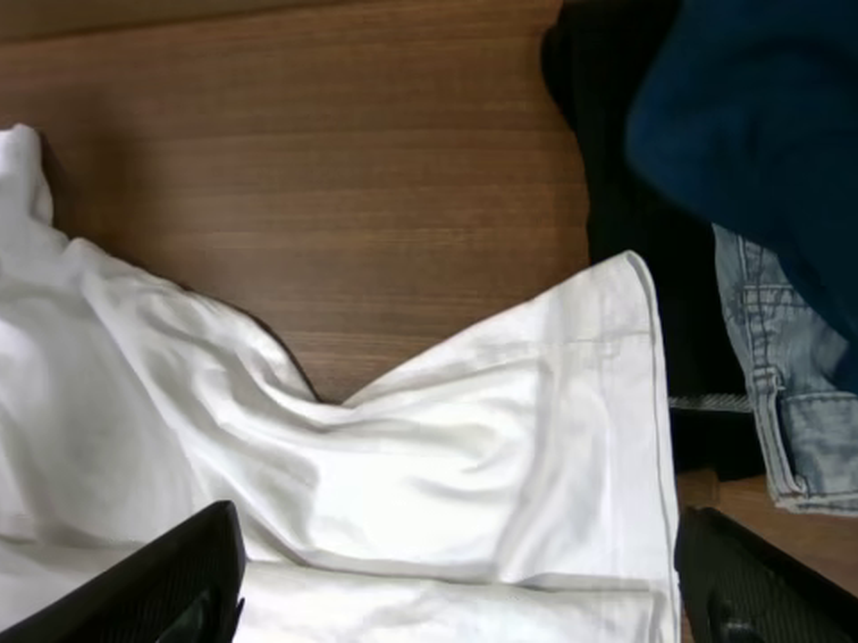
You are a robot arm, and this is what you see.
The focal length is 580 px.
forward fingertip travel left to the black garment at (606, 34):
27.7 cm.
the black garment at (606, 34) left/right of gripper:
Right.
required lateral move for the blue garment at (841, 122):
Right.
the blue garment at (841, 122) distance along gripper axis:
15.3 cm.
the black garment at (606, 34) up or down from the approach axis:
Up.
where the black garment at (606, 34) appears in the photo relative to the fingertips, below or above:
Above.
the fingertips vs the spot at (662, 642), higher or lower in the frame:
Higher.
